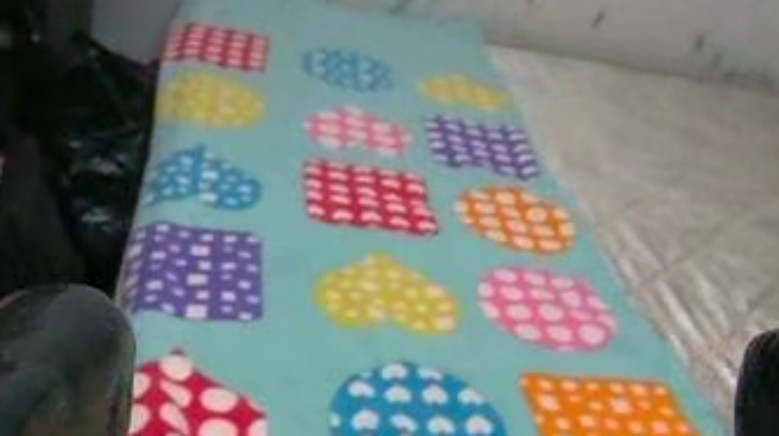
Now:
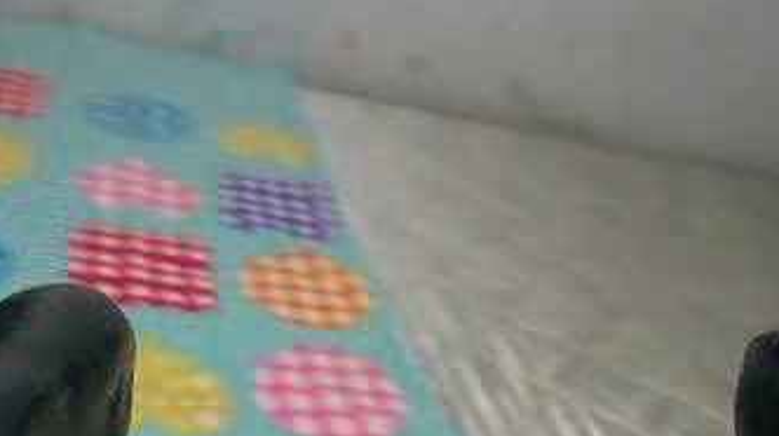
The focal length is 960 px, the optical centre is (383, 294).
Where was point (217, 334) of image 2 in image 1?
[440, 253]
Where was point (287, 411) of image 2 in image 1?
[509, 319]
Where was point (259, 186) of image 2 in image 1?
[462, 130]
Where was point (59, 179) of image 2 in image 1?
[290, 122]
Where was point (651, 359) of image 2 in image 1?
out of view
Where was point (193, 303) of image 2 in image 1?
[417, 227]
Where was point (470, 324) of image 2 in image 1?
[666, 254]
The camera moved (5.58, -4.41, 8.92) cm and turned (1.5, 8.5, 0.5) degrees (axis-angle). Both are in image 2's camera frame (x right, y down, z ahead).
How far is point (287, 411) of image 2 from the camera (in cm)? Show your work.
In image 1: (509, 319)
Lens distortion: small
With the camera's turn undone = (509, 319) rotated by (-1.5, -8.5, -0.5) degrees = (366, 343)
Disparity in x = 366 - 287 = 79 px
Pixels from centre = 366 - 383 = -17 px
Depth = (focal length * move right - pixels from centre * move ahead) / disparity = (960 * 5.58 - (-17) * 8.92) / 79 = (5356.8 - (-151.64)) / 79 = 5508.44 / 79 = 69.7 cm
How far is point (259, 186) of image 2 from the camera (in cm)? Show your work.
In image 1: (462, 130)
Lens distortion: small
With the camera's turn undone = (462, 130) rotated by (-1.5, -8.5, -0.5) degrees = (318, 156)
Disparity in x = 318 - 259 = 59 px
Pixels from centre = 318 - 383 = -65 px
Depth = (focal length * move right - pixels from centre * move ahead) / disparity = (960 * 5.58 - (-65) * 8.92) / 59 = (5356.8 - (-579.8)) / 59 = 5936.6 / 59 = 100.6 cm
